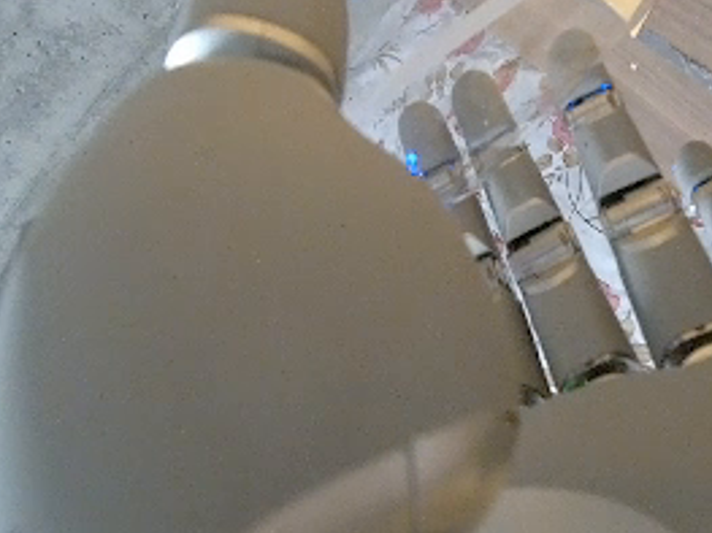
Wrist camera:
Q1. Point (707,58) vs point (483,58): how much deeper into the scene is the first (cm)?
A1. Around 10.5 cm, I think.

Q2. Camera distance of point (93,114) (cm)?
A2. Its depth is about 86.7 cm.

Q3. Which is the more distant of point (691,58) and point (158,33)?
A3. It's point (158,33).

